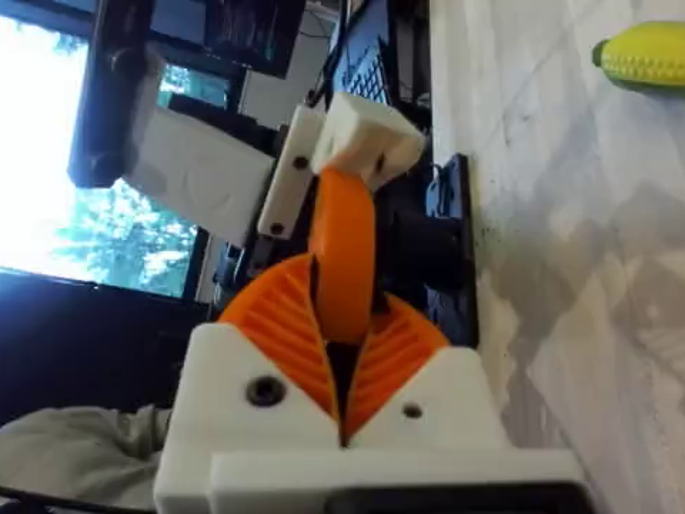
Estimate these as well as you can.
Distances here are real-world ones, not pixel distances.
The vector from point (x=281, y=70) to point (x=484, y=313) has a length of 1912 mm.
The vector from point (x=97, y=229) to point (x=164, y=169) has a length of 2714 mm.
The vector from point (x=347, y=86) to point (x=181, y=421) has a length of 836 mm.
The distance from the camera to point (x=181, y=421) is 134 mm.
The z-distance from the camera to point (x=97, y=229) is 2750 mm.
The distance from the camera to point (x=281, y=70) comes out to 2114 mm.
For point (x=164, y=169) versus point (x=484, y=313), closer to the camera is point (x=164, y=169).
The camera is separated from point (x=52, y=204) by 2715 mm.
